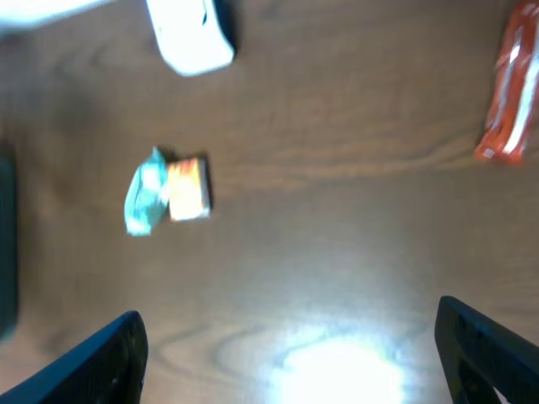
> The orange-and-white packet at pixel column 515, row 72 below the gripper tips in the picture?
No.
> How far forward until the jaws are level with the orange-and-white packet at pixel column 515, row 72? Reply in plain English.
The fingertips would draw level with the orange-and-white packet at pixel column 515, row 72 after a forward move of 33.2 centimeters.
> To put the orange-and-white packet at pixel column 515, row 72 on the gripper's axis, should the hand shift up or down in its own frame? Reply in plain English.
In the gripper frame, the vertical direction toward the orange-and-white packet at pixel column 515, row 72 is up.
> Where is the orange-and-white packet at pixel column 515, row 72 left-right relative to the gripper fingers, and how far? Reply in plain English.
The off-center distance of the orange-and-white packet at pixel column 515, row 72 from the gripper centerline is 24.6 centimeters to the right.
